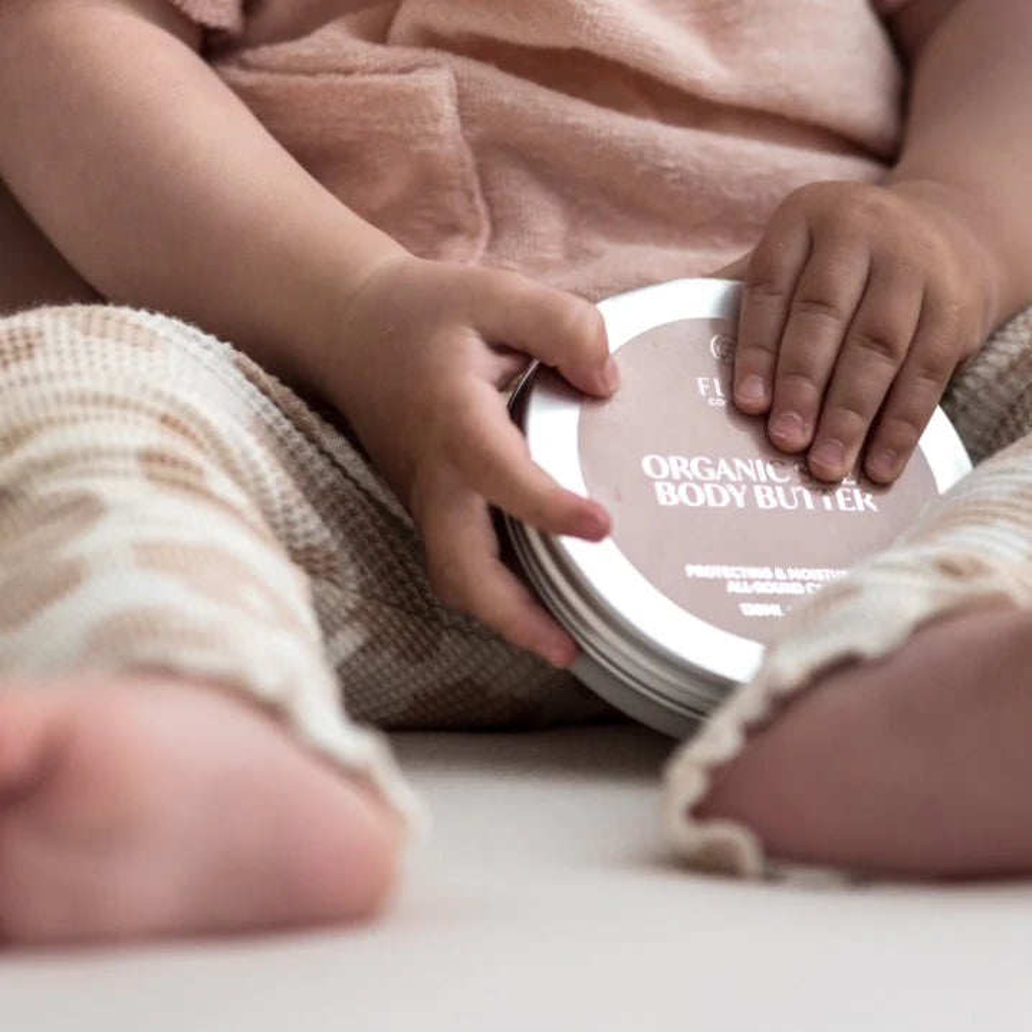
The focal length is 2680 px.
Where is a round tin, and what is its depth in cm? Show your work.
Location: (693, 508)
Opposite edges: (689, 283), (693, 723)
Span in the image = sqrt((693 - 689)**2 + (723 - 283)**2) = 440 px
Physical span ~ 8.1 cm
Distance from the camera = focal length * physical span / span in the image = 2680 * 8.1 / 440 = 49.3 cm
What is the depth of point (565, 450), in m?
0.489
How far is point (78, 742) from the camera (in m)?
0.348
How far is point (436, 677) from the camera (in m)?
0.505
